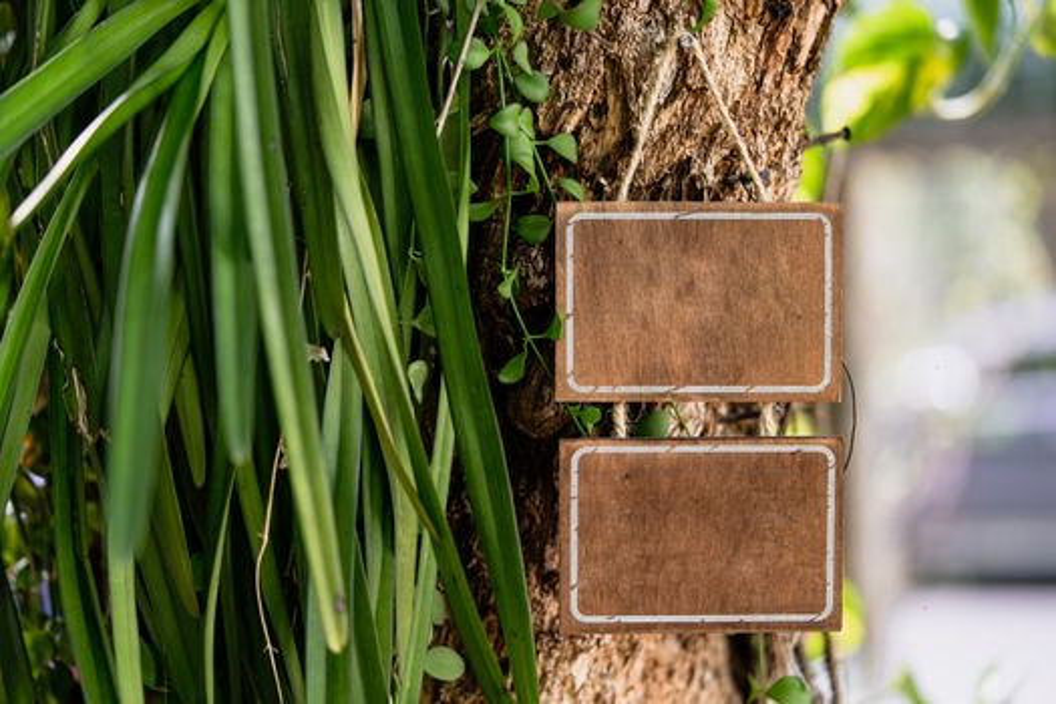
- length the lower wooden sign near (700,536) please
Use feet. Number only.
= 0.6
